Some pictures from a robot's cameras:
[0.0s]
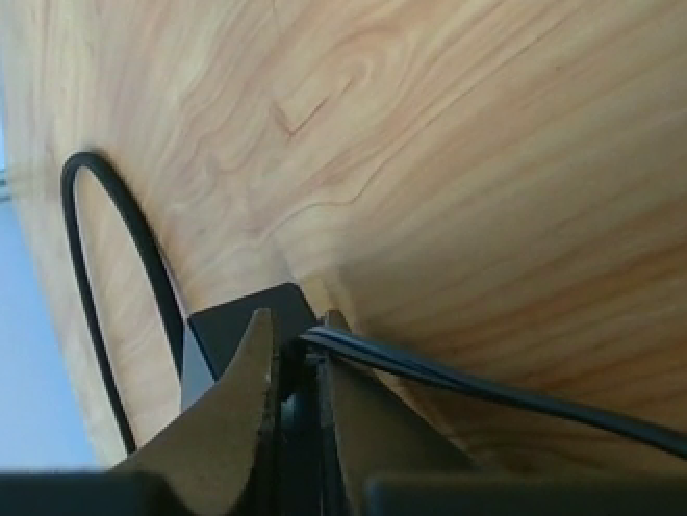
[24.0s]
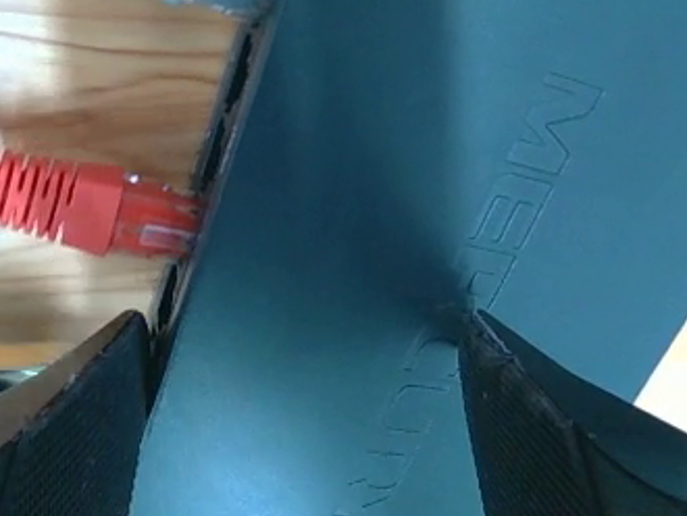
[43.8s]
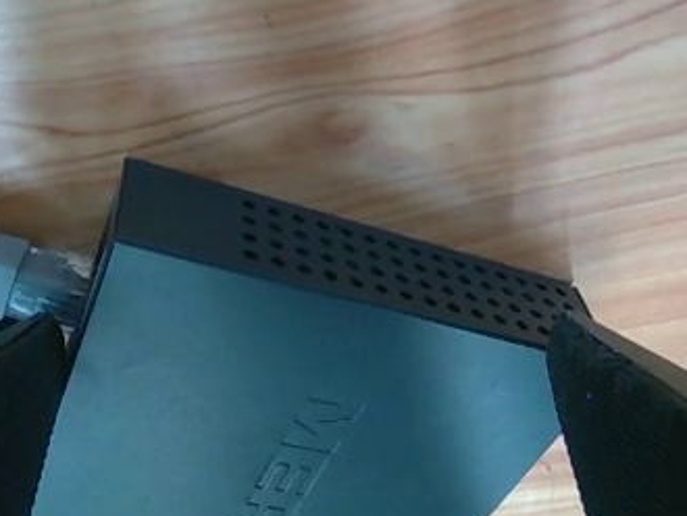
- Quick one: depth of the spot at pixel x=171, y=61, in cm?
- 13.5 cm
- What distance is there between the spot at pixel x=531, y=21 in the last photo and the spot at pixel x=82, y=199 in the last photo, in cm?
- 8.8 cm
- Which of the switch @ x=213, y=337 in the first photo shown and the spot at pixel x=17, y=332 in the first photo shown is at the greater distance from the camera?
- the spot at pixel x=17, y=332 in the first photo shown
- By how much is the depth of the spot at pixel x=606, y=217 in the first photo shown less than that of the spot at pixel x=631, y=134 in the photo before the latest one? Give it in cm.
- 4.7 cm
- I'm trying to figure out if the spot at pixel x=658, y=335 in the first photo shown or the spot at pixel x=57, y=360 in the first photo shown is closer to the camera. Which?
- the spot at pixel x=658, y=335 in the first photo shown
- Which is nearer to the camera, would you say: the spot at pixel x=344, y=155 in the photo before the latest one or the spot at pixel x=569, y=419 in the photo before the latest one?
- the spot at pixel x=569, y=419 in the photo before the latest one
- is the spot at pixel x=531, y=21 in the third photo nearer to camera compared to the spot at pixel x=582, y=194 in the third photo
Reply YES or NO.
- YES
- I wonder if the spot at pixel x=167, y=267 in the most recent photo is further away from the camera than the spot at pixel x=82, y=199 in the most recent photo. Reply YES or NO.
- NO
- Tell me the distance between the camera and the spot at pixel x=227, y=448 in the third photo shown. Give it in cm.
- 15.9 cm
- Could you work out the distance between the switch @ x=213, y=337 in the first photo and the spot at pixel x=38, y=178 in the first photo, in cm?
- 47.9 cm
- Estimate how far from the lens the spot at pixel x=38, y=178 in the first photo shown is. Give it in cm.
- 59.2 cm
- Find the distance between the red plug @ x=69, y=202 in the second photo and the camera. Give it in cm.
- 12.9 cm
